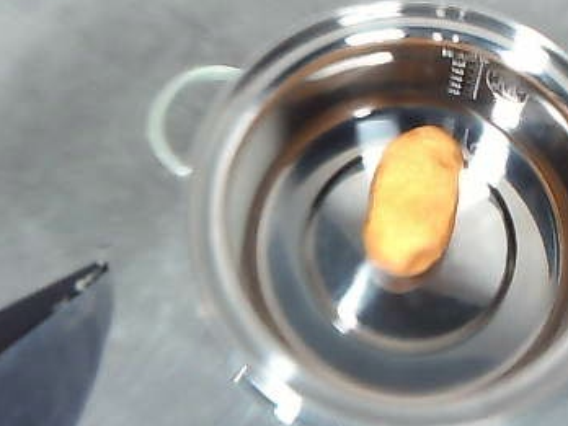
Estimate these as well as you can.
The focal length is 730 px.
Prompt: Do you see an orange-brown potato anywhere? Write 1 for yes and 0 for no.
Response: 1

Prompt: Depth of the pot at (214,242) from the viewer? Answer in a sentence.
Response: The picture puts the pot at (214,242) at a depth of 39.2 cm.

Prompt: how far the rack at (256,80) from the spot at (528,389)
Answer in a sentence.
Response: I don't see a rack.

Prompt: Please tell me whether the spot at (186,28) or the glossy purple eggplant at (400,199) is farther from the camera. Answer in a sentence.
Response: I can't tell, because I don't see any glossy purple eggplant.

